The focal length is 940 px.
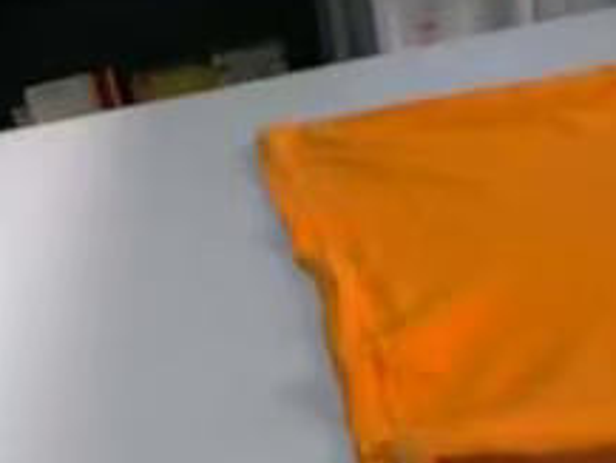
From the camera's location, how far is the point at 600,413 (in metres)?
0.300

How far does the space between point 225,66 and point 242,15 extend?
0.113 m

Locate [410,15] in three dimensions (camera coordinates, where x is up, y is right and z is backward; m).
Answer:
(0.379, 0.183, -1.667)

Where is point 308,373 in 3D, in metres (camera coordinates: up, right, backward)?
(-0.055, 0.000, -0.365)

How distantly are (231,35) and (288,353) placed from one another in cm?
162.4

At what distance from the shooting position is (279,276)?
442 mm

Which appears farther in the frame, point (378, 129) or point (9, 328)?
point (378, 129)

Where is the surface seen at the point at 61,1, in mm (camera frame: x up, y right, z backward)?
(446, -479, -1876)

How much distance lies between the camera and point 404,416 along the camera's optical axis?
32.4 centimetres

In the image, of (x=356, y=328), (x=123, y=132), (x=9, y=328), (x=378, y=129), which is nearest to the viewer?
(x=356, y=328)

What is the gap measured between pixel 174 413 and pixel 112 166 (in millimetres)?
304

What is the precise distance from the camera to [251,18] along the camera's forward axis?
6.326 feet

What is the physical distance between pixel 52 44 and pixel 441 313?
1.673 meters

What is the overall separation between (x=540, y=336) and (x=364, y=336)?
0.069 m

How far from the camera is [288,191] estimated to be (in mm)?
519

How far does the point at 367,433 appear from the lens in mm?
309

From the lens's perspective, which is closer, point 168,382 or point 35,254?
point 168,382

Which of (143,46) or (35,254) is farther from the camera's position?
(143,46)

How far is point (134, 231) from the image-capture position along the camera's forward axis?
1.716ft

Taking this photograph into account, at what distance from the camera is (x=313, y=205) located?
0.500m

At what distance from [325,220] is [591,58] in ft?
0.922

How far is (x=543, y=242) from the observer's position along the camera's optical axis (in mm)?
426

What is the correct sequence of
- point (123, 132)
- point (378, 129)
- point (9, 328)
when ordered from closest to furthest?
point (9, 328) < point (378, 129) < point (123, 132)
